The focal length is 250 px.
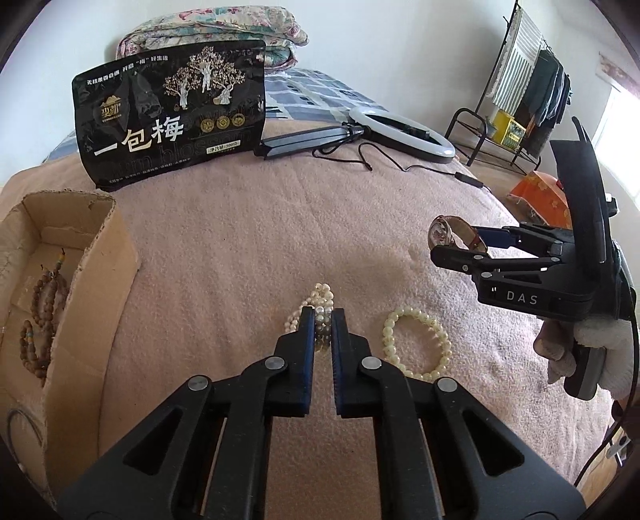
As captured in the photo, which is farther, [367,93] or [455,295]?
[367,93]

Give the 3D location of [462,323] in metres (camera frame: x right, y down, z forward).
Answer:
(0.122, 0.062, 0.182)

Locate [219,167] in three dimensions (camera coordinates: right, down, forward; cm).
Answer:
(-12.0, -10.1, 26.4)

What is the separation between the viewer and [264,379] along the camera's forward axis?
0.069m

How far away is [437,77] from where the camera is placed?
137.6cm

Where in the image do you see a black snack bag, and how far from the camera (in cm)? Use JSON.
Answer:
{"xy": [172, 108], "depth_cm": 20.2}

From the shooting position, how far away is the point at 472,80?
1.408 metres

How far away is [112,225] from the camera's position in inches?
4.30

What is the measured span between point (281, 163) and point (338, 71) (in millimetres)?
1389

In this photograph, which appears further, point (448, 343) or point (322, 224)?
point (322, 224)

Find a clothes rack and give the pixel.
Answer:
(520, 92)

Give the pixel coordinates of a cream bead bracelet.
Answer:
(416, 344)

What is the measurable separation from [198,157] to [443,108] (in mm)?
2084

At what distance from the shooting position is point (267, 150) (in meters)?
0.278

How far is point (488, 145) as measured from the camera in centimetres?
186.5

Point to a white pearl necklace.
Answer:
(318, 298)

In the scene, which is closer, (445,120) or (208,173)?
(208,173)

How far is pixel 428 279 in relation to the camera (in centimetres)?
21.0

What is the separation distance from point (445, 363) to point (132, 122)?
0.368 metres

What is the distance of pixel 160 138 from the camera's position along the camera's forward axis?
0.213 m

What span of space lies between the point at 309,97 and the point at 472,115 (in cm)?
141.8

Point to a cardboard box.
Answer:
(100, 256)
